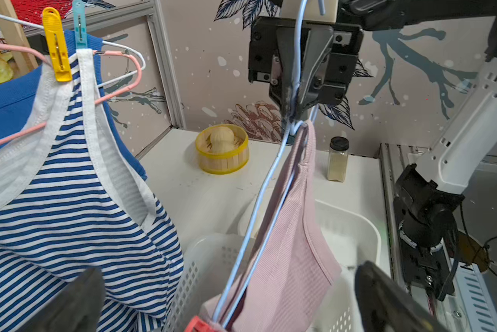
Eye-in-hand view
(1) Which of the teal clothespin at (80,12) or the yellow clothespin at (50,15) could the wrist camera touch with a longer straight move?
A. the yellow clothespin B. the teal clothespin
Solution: B
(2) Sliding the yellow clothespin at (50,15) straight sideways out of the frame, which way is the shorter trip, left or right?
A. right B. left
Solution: B
